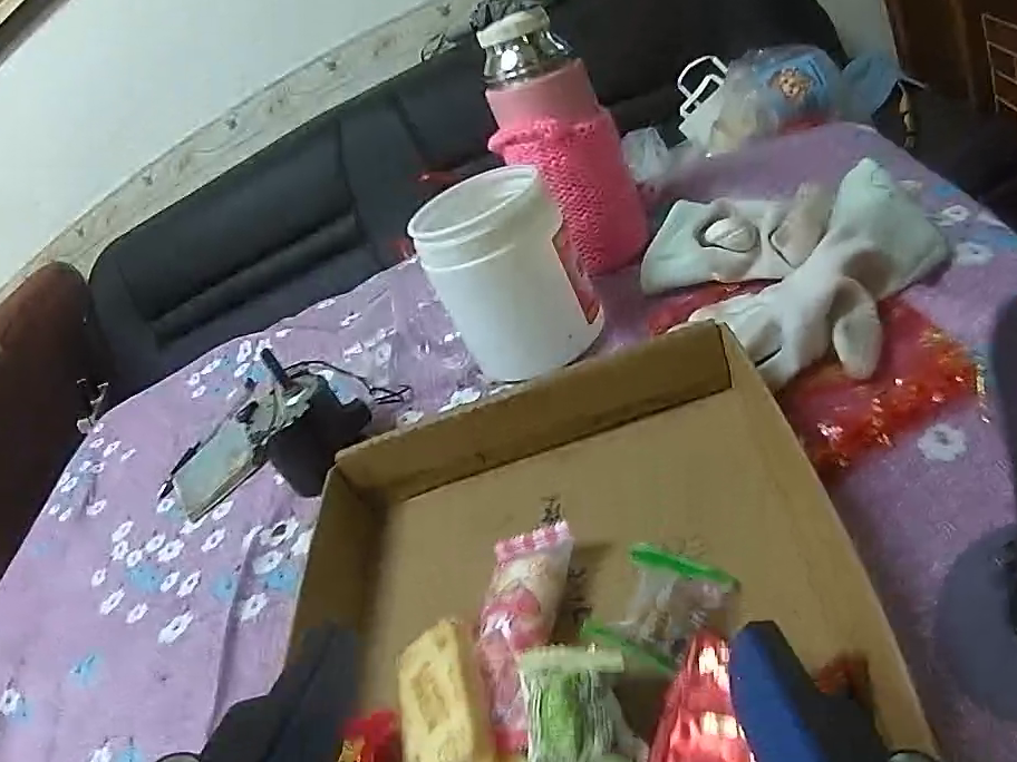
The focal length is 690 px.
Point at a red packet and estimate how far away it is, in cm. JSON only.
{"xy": [701, 750], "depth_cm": 17.6}
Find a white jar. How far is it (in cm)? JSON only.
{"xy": [496, 256], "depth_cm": 35.2}
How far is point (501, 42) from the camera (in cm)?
38.0
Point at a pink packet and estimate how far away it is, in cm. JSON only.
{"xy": [522, 604], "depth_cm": 24.6}
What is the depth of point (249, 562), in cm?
37.4
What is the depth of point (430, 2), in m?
1.312
